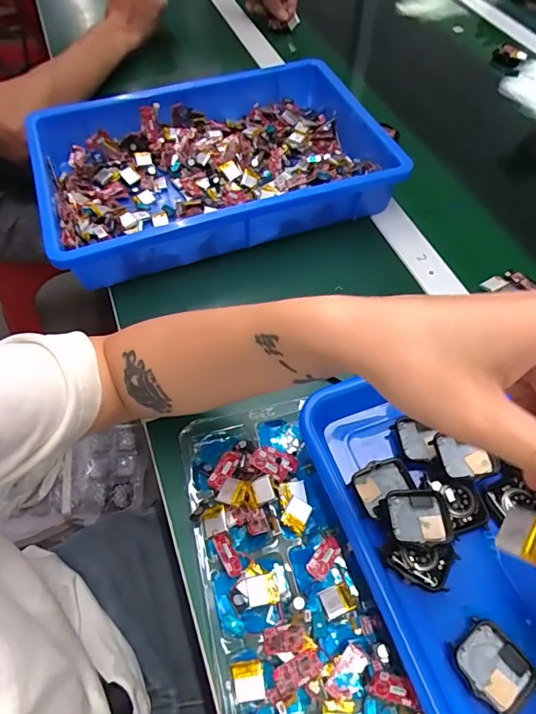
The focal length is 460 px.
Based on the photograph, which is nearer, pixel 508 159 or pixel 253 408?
pixel 253 408

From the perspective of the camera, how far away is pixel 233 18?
34.28 inches

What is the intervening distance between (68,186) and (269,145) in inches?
9.41

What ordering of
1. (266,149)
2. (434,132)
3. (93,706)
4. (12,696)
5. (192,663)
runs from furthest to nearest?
(434,132) > (266,149) > (192,663) > (93,706) > (12,696)

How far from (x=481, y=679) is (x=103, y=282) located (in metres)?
0.437

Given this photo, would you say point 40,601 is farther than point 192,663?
No

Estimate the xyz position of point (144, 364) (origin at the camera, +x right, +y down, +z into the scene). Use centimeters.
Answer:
(-7.9, 0.5, 29.6)

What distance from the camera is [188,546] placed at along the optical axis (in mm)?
332

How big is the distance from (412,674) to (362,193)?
0.404 meters

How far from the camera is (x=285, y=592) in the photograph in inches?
12.07

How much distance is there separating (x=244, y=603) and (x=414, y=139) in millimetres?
1546

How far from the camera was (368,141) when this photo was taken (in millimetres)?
549

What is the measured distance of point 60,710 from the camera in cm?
28.4

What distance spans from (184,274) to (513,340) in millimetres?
374

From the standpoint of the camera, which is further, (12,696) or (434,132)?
(434,132)

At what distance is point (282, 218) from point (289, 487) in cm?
26.2

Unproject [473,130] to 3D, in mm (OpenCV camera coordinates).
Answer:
(640, -707, 1437)

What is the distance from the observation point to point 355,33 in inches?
47.45

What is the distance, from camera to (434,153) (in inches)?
59.65

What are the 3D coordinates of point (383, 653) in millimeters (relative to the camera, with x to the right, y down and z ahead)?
(71, 181, 281)

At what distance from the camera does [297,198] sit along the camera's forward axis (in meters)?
0.436

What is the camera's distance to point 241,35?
915mm

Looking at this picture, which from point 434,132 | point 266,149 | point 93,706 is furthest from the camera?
point 434,132
